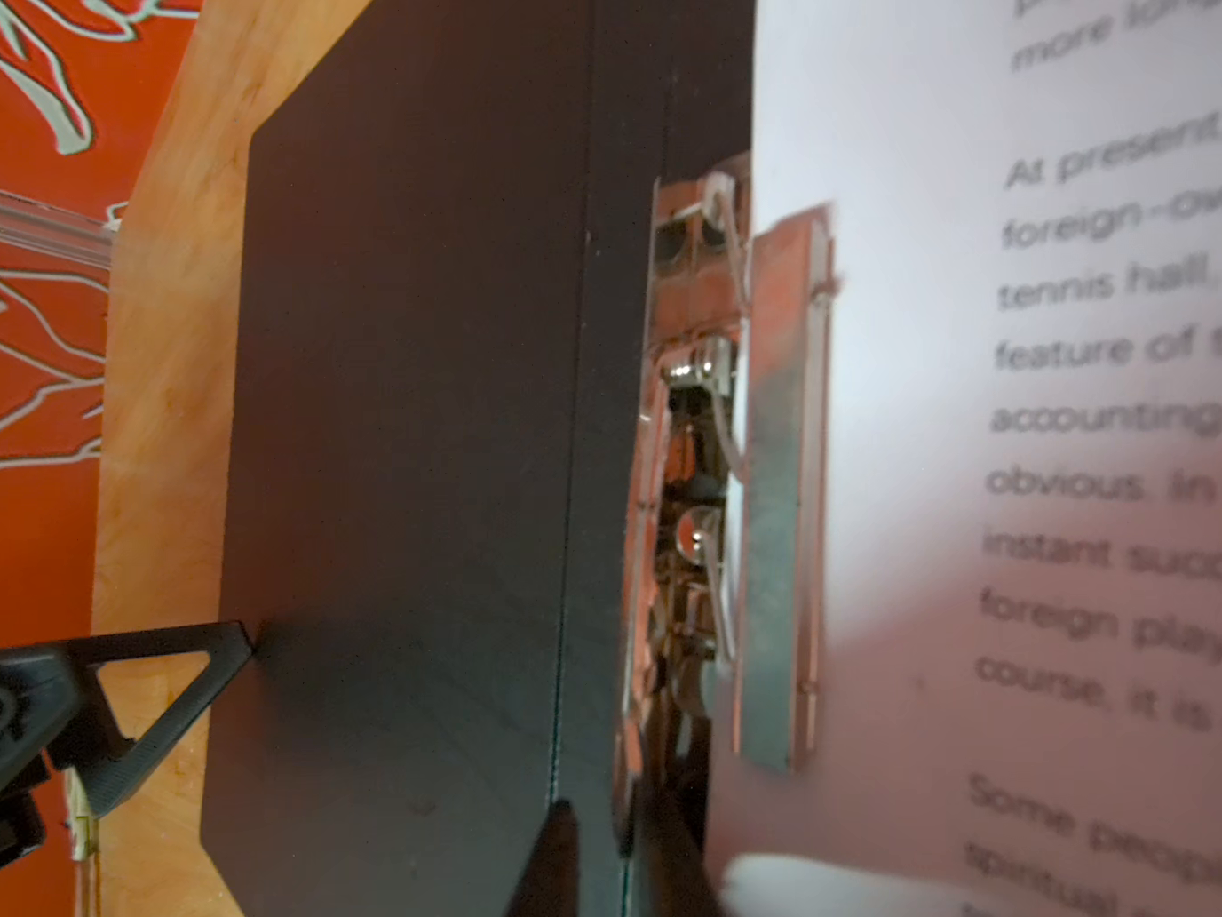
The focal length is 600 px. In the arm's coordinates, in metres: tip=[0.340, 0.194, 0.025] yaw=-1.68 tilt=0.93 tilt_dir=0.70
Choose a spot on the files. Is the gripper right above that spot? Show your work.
Files: pixel (1164, 412)
Spot straight below the gripper: (617, 821)
Error right in the image: about 0.069 m
Error up in the image: about 0.052 m
Image right, in the arm's axes = (cos(yaw), sin(yaw)) = (cos(-1.68), sin(-1.68)) = (-0.109, -0.994)
Image up, in the arm's axes = (-sin(yaw), cos(yaw)) = (0.994, -0.109)
Move = error right * image right + error up * image up = 0.069 * (-0.109, -0.994) + 0.052 * (0.994, -0.109) = (0.044, -0.074) m
Goal = tip + move = (0.340, 0.194) + (0.044, -0.074) = (0.384, 0.120) m
Distance to move = sqrt(0.044^2 + (-0.074)^2) = 0.086 m
Lined up (within 0.02 m)? 0.086 >= 0.02, so no
